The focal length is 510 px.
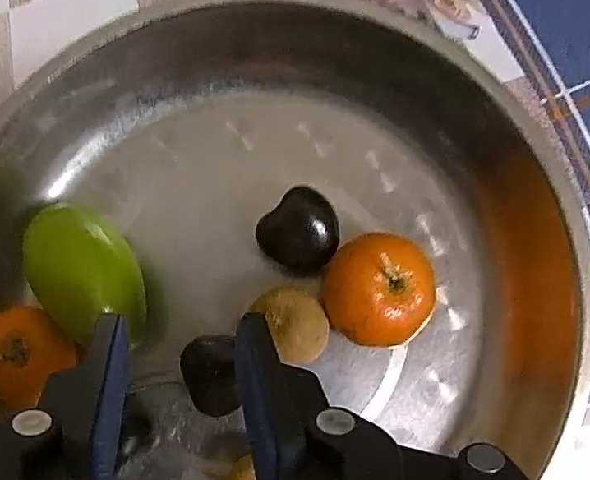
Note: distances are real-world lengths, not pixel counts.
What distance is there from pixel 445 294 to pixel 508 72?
0.325 ft

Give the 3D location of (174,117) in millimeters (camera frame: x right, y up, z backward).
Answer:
(-46, 48, -189)

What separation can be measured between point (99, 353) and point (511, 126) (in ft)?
0.473

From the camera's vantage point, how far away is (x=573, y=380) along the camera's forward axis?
0.142 metres

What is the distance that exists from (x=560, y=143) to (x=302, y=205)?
0.119 m

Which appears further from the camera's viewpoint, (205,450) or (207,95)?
(207,95)

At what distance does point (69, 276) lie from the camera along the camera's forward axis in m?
0.147

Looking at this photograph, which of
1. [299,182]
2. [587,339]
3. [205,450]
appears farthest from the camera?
[299,182]

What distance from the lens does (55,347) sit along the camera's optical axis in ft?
0.492

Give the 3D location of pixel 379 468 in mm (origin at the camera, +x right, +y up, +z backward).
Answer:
(15, -36, -74)

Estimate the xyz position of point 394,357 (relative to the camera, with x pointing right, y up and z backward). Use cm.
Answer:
(3.7, -4.1, -17.4)

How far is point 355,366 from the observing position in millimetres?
174

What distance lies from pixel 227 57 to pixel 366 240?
0.292ft

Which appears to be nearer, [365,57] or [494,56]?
[365,57]

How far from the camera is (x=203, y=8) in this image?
0.552ft

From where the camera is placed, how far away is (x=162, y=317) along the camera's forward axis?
0.176 meters

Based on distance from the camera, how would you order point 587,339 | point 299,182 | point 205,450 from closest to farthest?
point 587,339 → point 205,450 → point 299,182

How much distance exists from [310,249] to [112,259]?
63 mm

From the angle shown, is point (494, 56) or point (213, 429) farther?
point (494, 56)

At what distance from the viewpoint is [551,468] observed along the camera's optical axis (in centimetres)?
13.5

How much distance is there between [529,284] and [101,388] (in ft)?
0.472

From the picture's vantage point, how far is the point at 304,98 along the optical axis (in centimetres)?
19.1

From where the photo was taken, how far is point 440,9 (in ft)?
0.669
